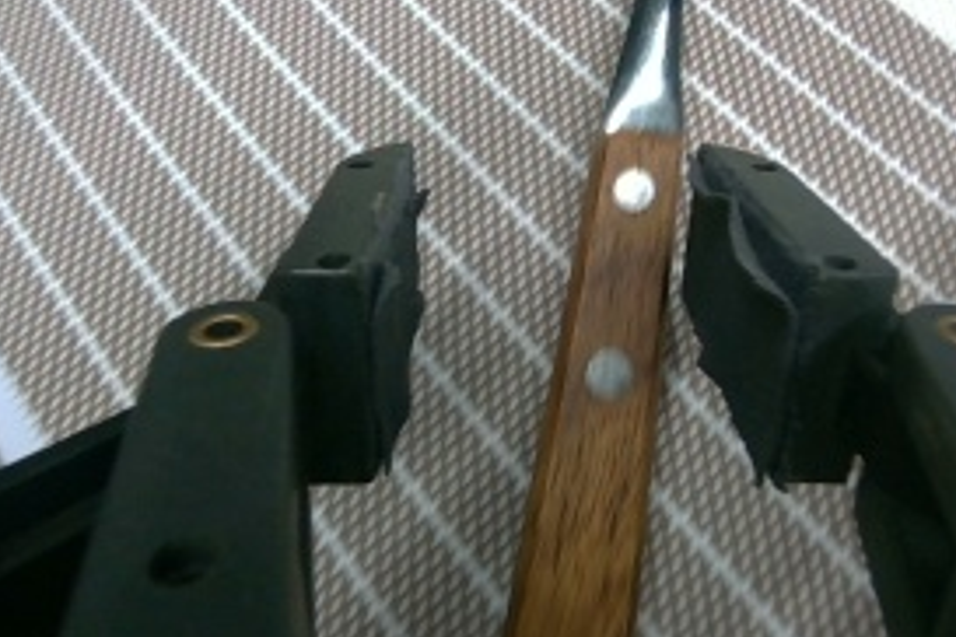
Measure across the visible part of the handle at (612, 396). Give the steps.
Actual size ≈ 1.3 cm
Opposite edges: (550, 388), (654, 403)
Size in pixels = sqrt((654 - 550)^2 + (403 - 388)^2) = 105 px
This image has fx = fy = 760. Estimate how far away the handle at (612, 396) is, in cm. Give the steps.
Depth = focal length * actual size / size in pixels = 760 * 1.3 / 105 = 9.4 cm
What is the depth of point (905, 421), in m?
0.07
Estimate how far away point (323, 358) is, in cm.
7.5
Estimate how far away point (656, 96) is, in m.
0.12
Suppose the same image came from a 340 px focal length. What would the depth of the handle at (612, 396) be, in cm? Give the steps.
Depth = focal length * actual size / size in pixels = 340 * 1.3 / 105 = 4.2 cm
